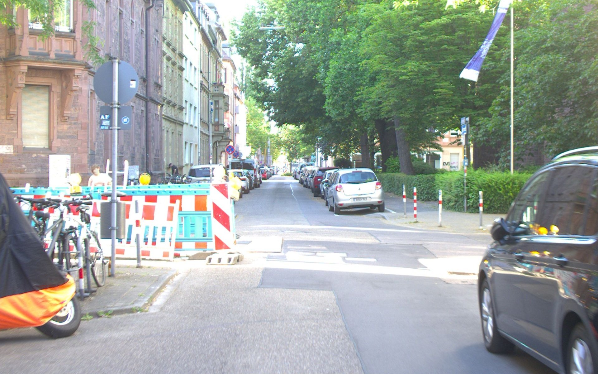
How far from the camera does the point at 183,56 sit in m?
63.1

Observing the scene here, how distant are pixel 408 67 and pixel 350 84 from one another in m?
7.18

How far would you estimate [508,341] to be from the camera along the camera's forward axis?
8.50 metres

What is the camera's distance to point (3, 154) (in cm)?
3247

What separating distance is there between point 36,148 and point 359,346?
84.4 ft

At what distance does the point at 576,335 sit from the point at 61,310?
4.81 m

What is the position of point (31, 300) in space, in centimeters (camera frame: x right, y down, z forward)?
(-229, 100, 919)

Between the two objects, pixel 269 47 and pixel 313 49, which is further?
pixel 269 47

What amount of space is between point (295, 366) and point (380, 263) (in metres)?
8.72

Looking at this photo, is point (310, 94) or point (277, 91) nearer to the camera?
point (310, 94)

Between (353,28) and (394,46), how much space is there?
6.44 meters

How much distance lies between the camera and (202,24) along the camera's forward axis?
75.0 m

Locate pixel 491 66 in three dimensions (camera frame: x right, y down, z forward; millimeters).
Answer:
(7336, -4374, 40171)

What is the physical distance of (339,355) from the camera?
28.6ft

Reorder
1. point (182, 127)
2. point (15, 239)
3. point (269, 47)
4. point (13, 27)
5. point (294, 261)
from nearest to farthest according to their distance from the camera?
point (15, 239) → point (294, 261) → point (13, 27) → point (182, 127) → point (269, 47)

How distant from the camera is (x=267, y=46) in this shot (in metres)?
72.0

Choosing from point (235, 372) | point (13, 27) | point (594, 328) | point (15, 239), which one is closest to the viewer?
point (594, 328)

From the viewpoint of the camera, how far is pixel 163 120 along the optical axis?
51721 mm

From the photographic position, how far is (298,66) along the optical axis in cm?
6330

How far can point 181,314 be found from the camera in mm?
11109

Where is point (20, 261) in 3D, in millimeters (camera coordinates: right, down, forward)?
(-2385, 669, 9211)

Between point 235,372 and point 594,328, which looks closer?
point 594,328

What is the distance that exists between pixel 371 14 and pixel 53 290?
42.6 m
